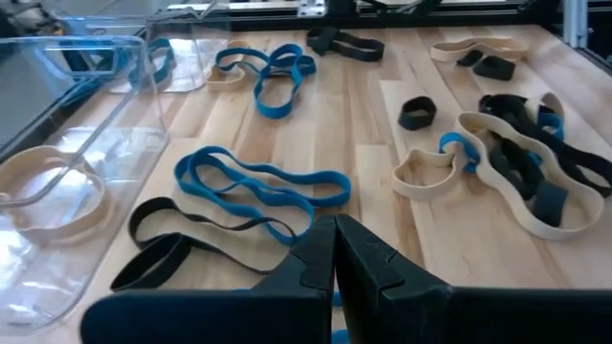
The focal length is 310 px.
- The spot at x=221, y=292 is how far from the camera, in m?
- 0.035 m.
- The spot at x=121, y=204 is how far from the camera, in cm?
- 28.5 cm.
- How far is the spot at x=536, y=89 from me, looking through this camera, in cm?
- 40.5 cm.
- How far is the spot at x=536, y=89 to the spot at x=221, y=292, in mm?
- 500 mm.
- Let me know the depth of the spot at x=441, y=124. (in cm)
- 35.8 cm.
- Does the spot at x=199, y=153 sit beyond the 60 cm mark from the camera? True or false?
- False.
